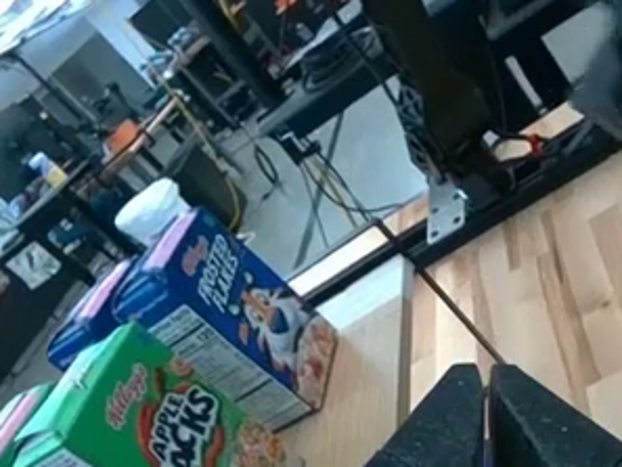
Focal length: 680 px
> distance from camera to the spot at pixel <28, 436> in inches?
11.7 inches
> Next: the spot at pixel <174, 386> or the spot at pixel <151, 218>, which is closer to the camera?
the spot at pixel <174, 386>
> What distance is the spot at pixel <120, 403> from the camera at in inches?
12.0 inches
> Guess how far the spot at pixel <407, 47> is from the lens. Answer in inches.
23.7 inches
